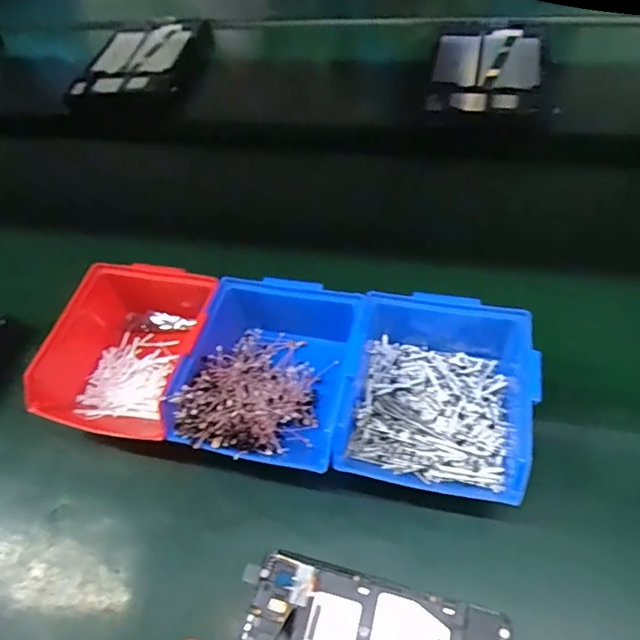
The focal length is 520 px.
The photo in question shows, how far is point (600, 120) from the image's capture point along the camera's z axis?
922 millimetres

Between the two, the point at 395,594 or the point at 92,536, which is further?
the point at 92,536

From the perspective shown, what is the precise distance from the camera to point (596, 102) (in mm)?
911

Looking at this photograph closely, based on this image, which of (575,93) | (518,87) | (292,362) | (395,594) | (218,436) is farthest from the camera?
(575,93)

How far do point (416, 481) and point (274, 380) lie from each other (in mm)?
138

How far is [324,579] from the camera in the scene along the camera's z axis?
324 millimetres

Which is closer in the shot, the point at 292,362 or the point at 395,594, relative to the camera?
the point at 395,594

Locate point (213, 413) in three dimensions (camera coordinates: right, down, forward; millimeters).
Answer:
(-77, 67, 373)

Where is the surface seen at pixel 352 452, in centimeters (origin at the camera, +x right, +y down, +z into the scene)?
(2.3, 9.4, 36.7)

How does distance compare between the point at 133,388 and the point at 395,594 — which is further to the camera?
the point at 133,388

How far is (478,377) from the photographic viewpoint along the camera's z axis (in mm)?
403

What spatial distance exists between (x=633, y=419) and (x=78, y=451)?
1.402ft

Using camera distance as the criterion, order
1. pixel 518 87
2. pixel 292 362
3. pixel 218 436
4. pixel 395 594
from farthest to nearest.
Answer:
pixel 518 87
pixel 292 362
pixel 218 436
pixel 395 594

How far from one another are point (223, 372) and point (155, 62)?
602 millimetres

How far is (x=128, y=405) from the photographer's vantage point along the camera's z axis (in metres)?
0.422

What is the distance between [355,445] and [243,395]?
0.090 m

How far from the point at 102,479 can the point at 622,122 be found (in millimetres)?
987

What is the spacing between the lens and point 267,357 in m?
0.439

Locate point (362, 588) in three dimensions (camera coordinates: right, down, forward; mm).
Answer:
(26, 165, 319)

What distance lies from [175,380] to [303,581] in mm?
160

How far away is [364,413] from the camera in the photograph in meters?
0.384

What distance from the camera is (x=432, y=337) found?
0.436 metres

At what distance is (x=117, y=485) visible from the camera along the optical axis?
400mm
